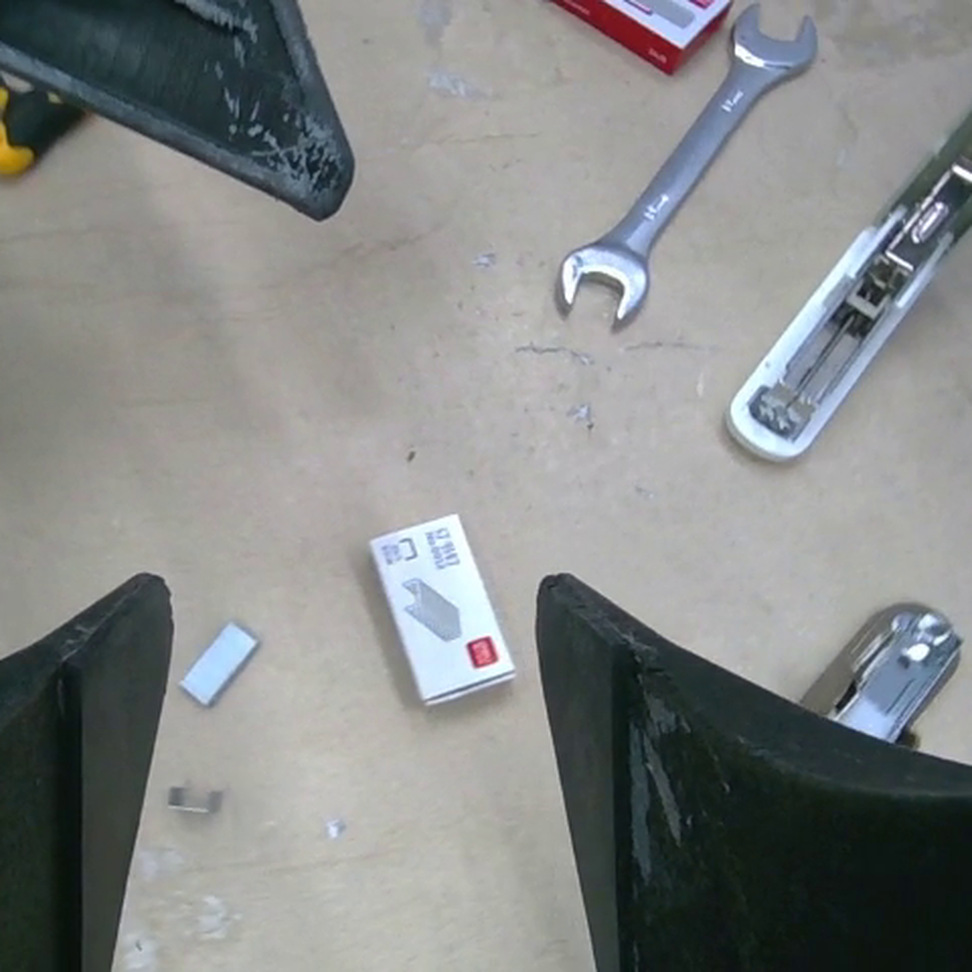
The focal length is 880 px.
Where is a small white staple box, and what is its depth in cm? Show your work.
Pixel: (426, 565)
Opposite edges: (415, 527), (469, 691)
Apparent span = sqrt((469 - 415)**2 + (691 - 527)**2) = 173 px
Real span ~ 5.5 cm
Distance = focal length * real span / apparent span = 880 * 5.5 / 173 = 28.0 cm
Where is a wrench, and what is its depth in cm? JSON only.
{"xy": [772, 59], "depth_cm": 35.6}
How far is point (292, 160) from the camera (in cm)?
16.1
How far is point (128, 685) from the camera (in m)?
0.121
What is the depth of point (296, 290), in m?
0.336
